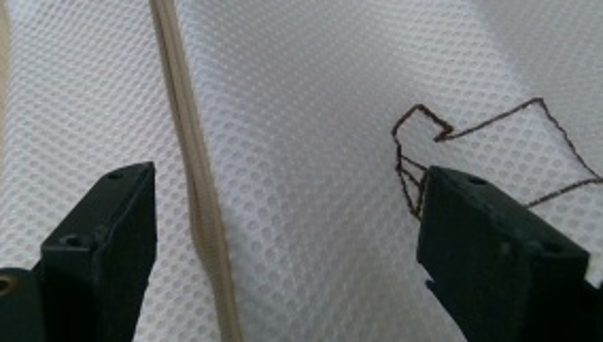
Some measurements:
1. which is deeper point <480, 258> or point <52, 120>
Point <52, 120> is further away.
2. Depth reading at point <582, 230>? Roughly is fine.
It's roughly 144 mm from the lens.
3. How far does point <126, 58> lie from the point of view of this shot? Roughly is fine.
It's about 163 mm away.
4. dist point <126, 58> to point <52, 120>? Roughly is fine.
That's roughly 35 mm.
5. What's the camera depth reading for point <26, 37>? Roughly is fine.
Estimated at 174 mm.
